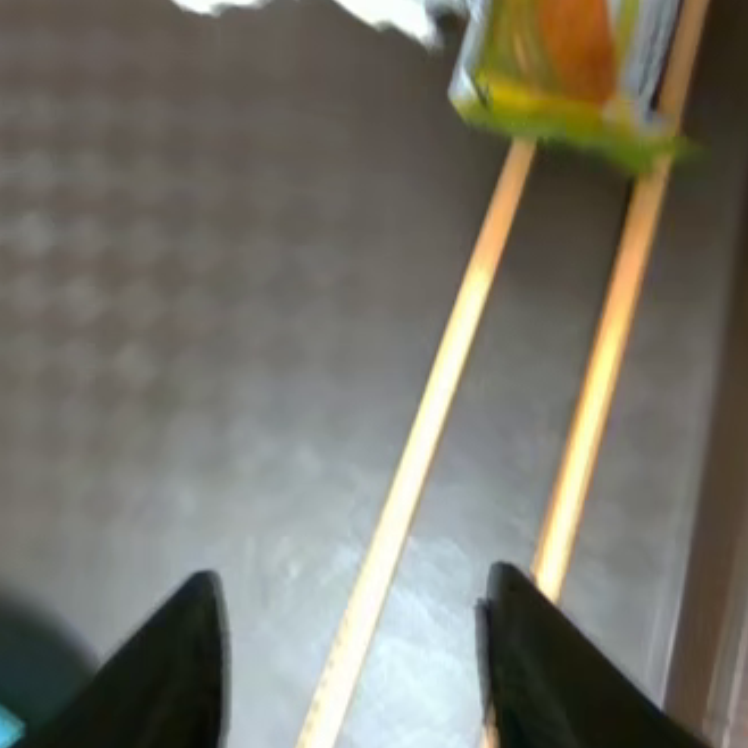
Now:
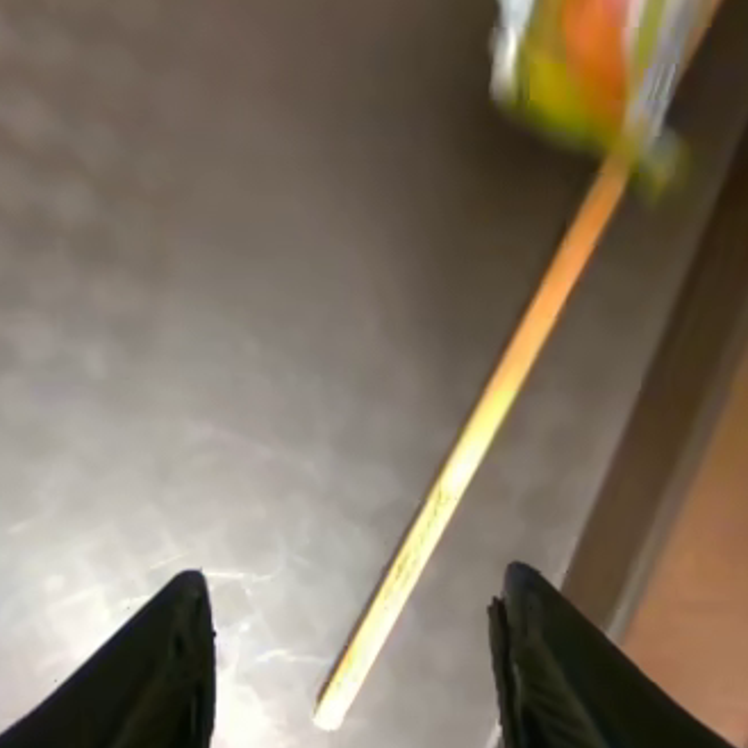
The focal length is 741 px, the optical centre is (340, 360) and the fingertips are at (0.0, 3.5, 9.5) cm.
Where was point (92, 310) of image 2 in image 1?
[174, 447]
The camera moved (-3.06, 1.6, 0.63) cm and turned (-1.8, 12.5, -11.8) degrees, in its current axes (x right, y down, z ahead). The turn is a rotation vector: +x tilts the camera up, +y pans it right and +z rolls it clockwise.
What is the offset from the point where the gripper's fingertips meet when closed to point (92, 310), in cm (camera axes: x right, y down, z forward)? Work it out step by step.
Match in image 1: (174, 447)
Lens distortion: small
With the camera's turn undone = (174, 447) rotated by (1.8, -12.5, 11.8) degrees = (-19, 374)
Disparity in x = -19 - 92 = -111 px
Pixels from centre = -19 - 340 = -359 px
Depth = (focal length * move right - pixels from centre * move ahead) / disparity = (741 * (-3.06) - (-359) * 0.63) / (-111) = (-2267.46 - (-226.17)) / (-111) = -2041.29 / (-111) = 18.4 cm
Right of the camera = (x - centre x) * depth / focal length = (92 - 340) * 18.4 / 741 = -6.2 cm
Down from the camera = (y - centre y) * depth / focal length = (310 - 360) * 18.4 / 741 = -1.2 cm
Offset = (right, down, depth) - fingertips = (-6.2, -1.2, 18.4) - (0.0, 3.5, 9.5) = (-6.2, -4.7, 8.9) cm
If I closed now, would that point be between the fingertips? no
